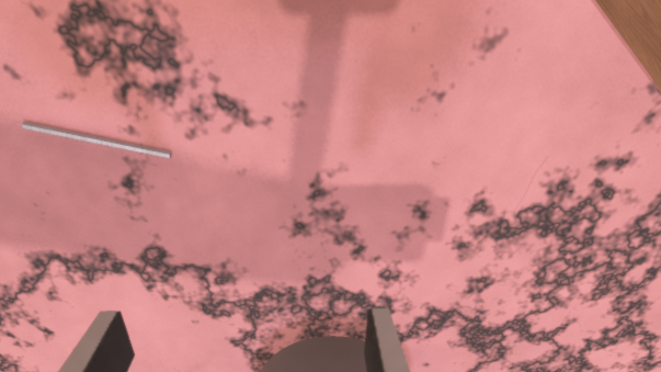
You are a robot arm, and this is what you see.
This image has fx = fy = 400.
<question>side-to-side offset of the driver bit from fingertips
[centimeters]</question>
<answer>7.7 cm to the left</answer>
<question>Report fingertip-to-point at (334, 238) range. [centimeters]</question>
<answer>Approx. 9.3 cm</answer>
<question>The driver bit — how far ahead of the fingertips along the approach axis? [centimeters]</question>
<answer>Approx. 8.1 cm</answer>
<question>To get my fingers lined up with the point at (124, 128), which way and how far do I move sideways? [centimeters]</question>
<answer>6.4 cm to the left</answer>
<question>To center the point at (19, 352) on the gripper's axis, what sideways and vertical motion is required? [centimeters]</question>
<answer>16.6 cm to the left, 10.4 cm down</answer>
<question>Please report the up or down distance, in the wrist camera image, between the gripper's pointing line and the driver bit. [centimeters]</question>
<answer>3.9 cm up</answer>
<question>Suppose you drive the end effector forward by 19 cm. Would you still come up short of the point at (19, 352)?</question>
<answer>Nope</answer>
